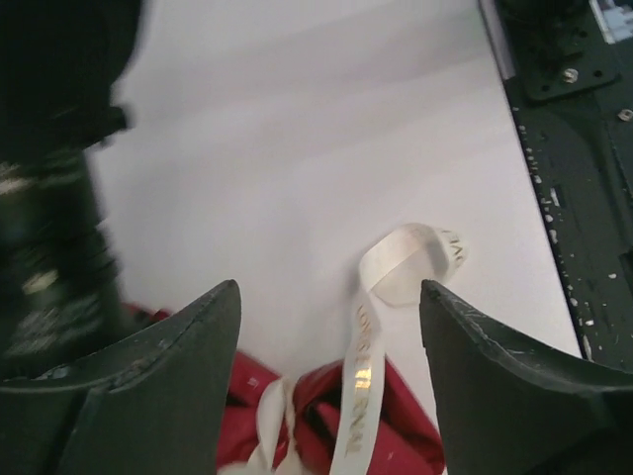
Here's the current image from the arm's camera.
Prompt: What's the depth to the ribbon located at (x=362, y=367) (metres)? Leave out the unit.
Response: 0.258

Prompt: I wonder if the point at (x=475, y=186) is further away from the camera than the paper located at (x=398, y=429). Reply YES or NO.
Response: YES

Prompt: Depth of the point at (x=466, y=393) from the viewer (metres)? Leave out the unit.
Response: 0.096

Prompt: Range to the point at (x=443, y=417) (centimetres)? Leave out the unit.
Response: 11.6

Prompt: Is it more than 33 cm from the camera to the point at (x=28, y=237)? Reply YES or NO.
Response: NO

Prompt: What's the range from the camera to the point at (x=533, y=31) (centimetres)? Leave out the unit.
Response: 36.3

